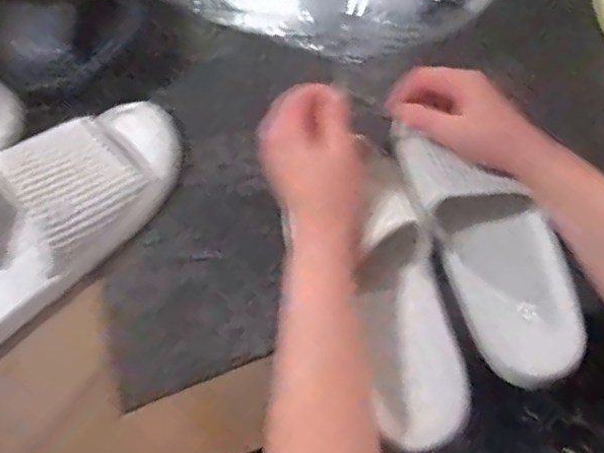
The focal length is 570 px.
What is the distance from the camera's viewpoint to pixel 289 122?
0.445 meters

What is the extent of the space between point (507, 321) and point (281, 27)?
0.370m

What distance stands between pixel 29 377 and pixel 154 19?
0.360m

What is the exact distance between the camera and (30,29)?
56.3cm

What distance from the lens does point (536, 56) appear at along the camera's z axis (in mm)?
550

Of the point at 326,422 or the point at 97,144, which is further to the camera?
the point at 97,144

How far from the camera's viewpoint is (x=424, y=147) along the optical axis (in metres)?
0.476

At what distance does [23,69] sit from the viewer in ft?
1.838

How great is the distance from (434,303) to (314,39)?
0.299 meters

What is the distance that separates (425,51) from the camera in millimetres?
576

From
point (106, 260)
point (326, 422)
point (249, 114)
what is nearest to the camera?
point (326, 422)

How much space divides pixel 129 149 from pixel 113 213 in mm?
62

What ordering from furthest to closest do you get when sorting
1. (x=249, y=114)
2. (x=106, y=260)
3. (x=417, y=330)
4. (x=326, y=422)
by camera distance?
(x=249, y=114) > (x=106, y=260) > (x=417, y=330) > (x=326, y=422)

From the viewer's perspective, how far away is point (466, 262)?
456 millimetres

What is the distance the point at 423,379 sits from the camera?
43.9cm

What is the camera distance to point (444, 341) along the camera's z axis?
1.469ft

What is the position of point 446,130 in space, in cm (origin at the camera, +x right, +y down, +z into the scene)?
(11.9, -7.9, 44.7)

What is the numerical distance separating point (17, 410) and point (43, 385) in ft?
0.084

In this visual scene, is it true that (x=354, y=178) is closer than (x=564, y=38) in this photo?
Yes

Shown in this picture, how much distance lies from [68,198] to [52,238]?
35mm

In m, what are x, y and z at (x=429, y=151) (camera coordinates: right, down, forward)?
(0.110, -0.064, 0.470)

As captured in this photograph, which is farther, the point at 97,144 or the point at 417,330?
the point at 97,144

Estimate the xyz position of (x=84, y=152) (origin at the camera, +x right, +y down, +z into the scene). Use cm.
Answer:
(-18.7, -6.7, 52.9)
